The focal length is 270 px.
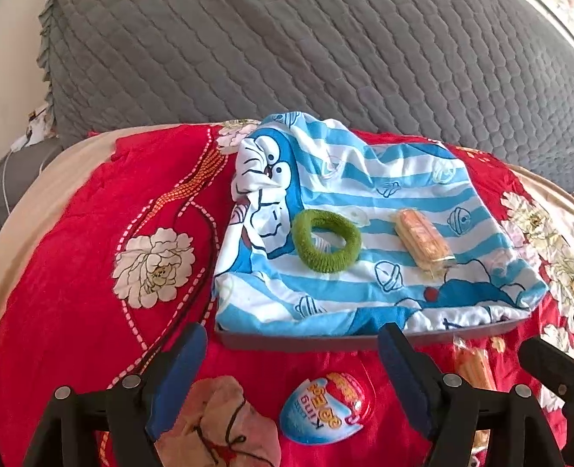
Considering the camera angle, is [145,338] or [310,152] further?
[310,152]

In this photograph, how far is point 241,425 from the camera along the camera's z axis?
13.0 centimetres

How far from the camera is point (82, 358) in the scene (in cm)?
16.2

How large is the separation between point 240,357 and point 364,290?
0.416ft

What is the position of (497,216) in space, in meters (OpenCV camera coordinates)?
(0.327, -0.034, 0.322)

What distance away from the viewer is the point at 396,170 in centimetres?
30.3

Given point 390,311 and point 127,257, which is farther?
point 127,257

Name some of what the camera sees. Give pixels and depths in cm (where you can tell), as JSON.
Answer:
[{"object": "flat tray", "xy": [325, 341], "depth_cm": 17.9}, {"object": "grey quilted headboard cover", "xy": [299, 45], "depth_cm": 42.6}, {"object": "egg-shaped toy pack", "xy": [327, 408], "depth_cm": 14.1}, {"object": "red flowered bedspread", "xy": [83, 296], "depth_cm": 20.0}, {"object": "green hair ring", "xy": [327, 242]}, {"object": "cartoon-printed blue striped cloth", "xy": [385, 218], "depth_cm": 30.5}]

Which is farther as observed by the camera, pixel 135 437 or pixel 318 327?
pixel 318 327

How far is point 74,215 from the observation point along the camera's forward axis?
26.0 centimetres

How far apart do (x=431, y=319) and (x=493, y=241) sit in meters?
0.139

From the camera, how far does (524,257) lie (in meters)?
0.267

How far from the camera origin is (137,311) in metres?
0.204

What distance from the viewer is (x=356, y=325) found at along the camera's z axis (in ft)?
0.588

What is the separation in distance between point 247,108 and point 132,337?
47.1 centimetres

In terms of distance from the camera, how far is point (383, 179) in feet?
1.011

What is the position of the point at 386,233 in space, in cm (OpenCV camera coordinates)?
(11.3, -0.2, 28.8)

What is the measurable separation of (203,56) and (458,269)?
1.828 ft
